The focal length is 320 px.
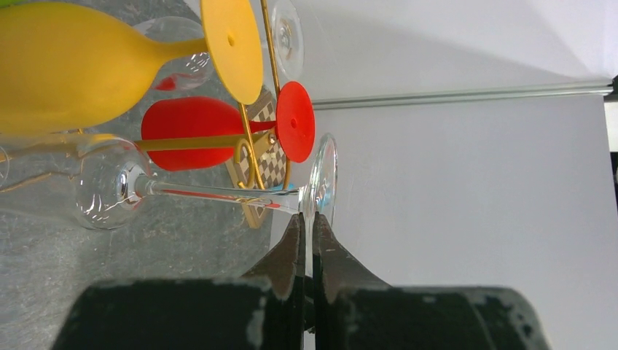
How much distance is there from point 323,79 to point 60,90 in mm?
823

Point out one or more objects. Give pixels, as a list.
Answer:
- clear glass (108, 191)

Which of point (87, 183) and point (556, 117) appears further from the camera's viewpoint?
point (556, 117)

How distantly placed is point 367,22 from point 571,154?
2.190 feet

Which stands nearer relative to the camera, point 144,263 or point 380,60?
point 144,263

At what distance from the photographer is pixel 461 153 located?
935mm

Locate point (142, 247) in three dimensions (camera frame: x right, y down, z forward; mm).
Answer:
(-292, 121, 533)

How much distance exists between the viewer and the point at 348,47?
2.560 feet

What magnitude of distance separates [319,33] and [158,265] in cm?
59.8

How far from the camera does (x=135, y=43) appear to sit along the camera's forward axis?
0.18 meters

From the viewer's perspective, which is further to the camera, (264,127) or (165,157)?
(165,157)

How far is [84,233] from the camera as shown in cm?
43.9

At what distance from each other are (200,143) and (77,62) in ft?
0.36

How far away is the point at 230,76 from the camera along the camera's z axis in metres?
0.17

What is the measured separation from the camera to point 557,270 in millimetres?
813

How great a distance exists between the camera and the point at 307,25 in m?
0.70

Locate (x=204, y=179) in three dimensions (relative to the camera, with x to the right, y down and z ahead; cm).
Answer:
(-24.0, 0.5, 68.9)

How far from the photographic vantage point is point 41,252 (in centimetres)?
38.9
